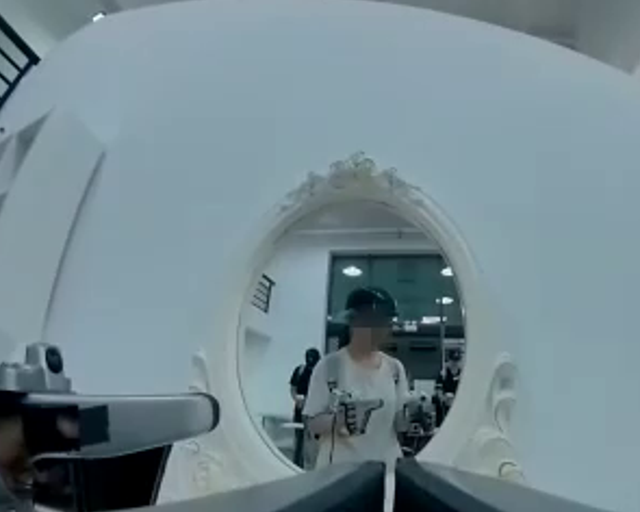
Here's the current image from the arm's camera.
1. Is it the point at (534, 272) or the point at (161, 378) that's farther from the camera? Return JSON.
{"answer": "point at (161, 378)"}
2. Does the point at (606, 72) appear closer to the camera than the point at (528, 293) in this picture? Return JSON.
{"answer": false}
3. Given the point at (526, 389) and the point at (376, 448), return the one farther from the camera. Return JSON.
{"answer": "point at (376, 448)"}
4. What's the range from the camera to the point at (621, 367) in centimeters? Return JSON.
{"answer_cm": 41.2}
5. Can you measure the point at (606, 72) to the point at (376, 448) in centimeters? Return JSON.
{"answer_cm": 123.9}
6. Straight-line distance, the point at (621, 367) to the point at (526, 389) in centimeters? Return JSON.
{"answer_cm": 20.3}
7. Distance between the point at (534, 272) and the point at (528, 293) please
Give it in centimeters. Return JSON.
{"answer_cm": 4.8}
